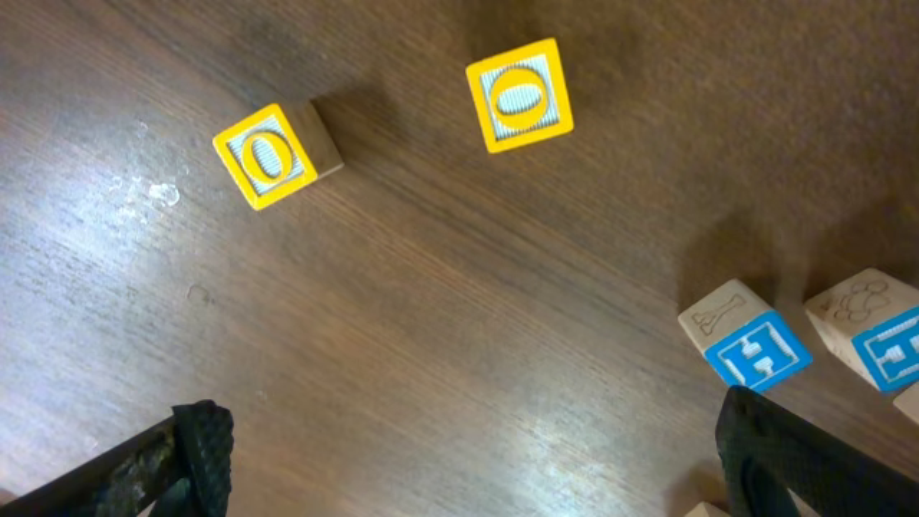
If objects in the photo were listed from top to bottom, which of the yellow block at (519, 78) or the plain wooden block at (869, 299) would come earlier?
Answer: the yellow block
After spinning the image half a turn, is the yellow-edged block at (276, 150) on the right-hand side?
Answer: yes
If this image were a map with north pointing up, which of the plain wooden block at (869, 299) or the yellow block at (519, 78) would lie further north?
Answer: the yellow block
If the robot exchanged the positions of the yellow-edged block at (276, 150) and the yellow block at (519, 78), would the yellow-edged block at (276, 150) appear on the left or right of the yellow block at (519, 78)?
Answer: right
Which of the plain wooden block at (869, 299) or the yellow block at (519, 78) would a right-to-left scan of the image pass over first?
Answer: the plain wooden block
